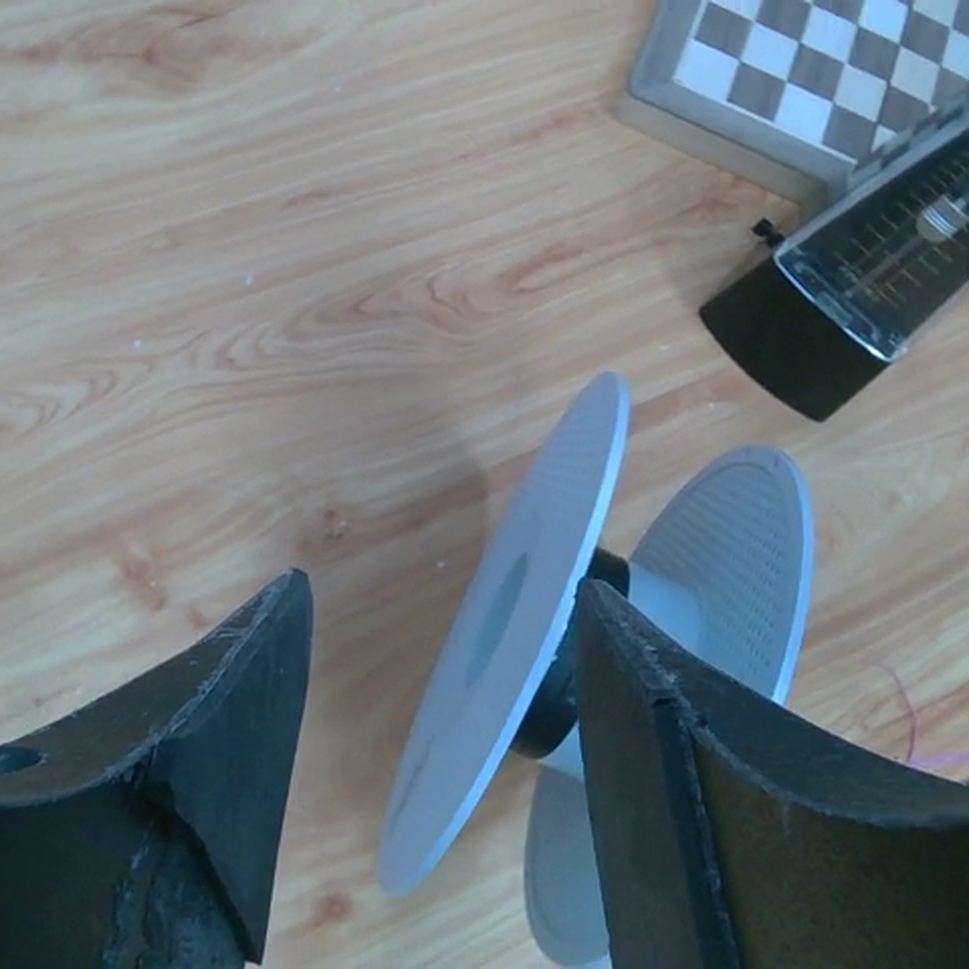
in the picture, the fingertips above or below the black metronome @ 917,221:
Below.
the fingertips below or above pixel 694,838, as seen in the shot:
Above.
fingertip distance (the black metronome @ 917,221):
32 cm.
